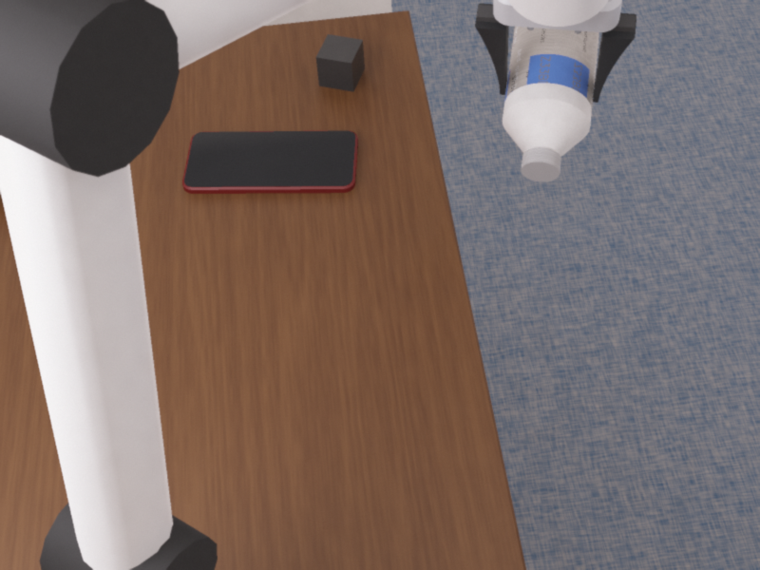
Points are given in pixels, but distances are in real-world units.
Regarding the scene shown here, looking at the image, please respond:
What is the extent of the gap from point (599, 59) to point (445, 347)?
0.813ft

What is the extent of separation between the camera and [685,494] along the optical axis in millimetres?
1611

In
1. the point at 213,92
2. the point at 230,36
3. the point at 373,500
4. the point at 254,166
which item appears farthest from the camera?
the point at 213,92

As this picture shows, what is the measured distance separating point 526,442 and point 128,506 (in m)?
1.20

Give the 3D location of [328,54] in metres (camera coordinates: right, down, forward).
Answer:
(-0.049, -0.216, 1.050)

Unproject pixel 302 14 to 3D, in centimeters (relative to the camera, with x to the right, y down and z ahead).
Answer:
(-10.4, -36.3, 150.3)

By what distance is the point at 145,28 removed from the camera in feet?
1.26

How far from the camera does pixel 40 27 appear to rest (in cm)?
36.2

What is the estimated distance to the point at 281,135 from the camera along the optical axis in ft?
3.35

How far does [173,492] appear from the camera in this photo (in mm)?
803

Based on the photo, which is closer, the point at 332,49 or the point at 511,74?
the point at 511,74

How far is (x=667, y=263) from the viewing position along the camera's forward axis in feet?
6.18

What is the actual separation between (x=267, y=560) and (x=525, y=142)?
0.37 meters

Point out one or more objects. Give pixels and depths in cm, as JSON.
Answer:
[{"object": "bottle", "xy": [549, 96], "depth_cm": 86.1}, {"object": "cube", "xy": [340, 63], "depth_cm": 104.5}]

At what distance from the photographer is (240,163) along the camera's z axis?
1.00 metres

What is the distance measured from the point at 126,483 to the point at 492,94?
1.74m

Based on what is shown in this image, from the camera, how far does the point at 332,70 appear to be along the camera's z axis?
105.5 cm

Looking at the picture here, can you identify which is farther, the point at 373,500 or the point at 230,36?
the point at 373,500
